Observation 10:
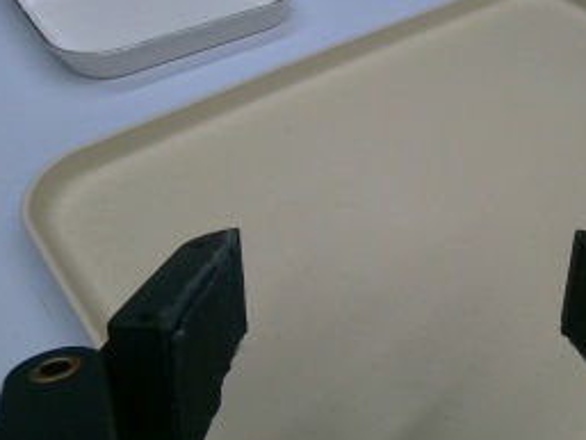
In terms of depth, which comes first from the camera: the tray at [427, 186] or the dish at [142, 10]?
the tray

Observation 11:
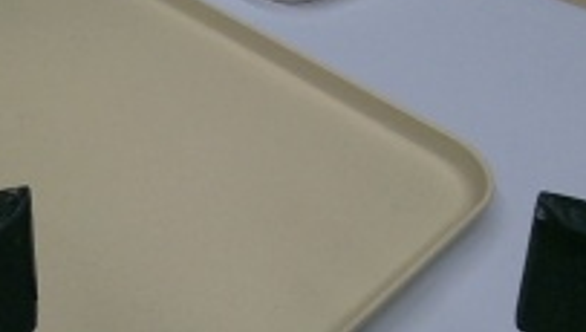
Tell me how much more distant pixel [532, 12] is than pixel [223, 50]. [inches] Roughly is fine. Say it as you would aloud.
four inches

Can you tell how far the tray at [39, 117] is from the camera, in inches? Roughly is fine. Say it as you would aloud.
eleven inches

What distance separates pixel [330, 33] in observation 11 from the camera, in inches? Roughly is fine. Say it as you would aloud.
sixteen inches

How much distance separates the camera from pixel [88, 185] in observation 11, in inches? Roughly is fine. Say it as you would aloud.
ten inches

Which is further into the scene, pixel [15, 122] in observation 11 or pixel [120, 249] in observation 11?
pixel [15, 122] in observation 11

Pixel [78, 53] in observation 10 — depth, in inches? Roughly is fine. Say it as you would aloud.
eleven inches

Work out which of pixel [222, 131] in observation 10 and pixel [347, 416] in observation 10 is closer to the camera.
pixel [347, 416] in observation 10

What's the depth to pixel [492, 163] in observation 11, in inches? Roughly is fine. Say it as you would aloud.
twelve inches

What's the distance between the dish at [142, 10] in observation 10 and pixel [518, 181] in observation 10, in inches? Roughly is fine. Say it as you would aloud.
eleven inches

